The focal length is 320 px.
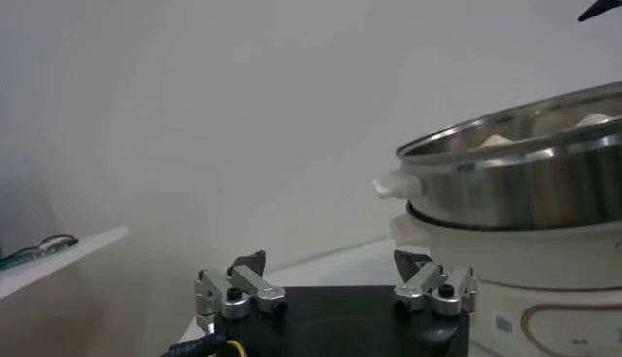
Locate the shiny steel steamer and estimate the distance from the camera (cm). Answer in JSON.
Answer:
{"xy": [515, 183], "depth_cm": 24.9}

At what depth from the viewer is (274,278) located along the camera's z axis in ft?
2.24

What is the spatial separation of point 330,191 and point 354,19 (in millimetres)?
363

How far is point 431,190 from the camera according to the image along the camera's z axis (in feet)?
1.06

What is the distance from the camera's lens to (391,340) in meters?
0.13

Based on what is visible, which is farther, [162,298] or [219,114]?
[162,298]

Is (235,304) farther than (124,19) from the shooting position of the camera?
No

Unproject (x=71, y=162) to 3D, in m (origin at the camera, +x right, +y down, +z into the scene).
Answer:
(-0.554, -0.044, 0.721)

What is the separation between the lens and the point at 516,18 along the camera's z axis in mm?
641

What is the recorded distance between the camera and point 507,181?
0.25 metres

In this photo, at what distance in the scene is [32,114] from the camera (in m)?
0.71

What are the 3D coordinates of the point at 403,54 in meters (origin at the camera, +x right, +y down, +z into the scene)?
(0.187, -0.264, 0.661)

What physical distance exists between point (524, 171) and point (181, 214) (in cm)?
67.9

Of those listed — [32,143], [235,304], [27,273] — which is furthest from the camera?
[32,143]

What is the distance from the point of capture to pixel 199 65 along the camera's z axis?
26.80 inches

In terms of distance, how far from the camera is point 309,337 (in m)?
0.14

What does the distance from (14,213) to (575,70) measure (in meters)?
1.29

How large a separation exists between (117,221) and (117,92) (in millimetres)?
293
